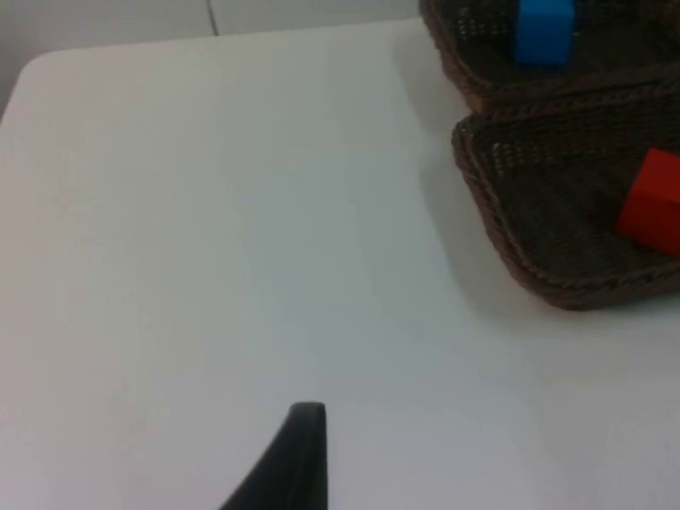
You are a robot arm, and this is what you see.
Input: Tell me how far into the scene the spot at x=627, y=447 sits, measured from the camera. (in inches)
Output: 16.1
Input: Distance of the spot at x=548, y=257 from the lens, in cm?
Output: 49.3
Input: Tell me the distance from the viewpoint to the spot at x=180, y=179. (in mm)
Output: 594
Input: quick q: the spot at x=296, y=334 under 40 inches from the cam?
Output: Yes.
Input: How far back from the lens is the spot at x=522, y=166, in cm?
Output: 54.9
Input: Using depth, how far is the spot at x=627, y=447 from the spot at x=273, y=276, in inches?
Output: 10.8
